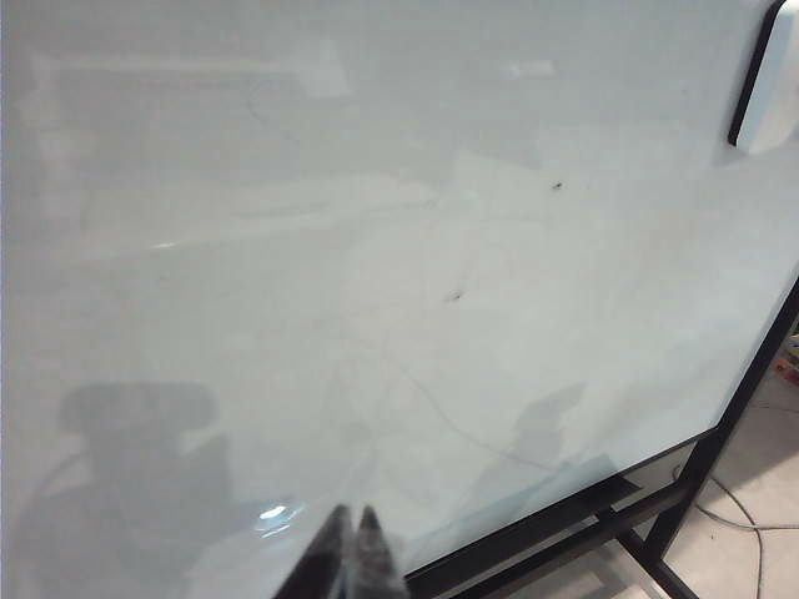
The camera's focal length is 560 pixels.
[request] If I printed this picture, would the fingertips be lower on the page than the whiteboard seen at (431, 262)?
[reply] Yes.
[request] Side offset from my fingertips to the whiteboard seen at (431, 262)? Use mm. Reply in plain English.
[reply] The side-to-side move that centers the gripper on the whiteboard seen at (431, 262) is 21mm to the right.
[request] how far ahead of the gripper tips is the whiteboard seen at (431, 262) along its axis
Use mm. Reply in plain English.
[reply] Ignoring sideways offset, the whiteboard seen at (431, 262) is ahead of the fingertips along the gripper's axis by 292mm.
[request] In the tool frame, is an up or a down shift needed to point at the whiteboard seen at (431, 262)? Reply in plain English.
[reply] In the gripper frame, the vertical direction toward the whiteboard seen at (431, 262) is down.
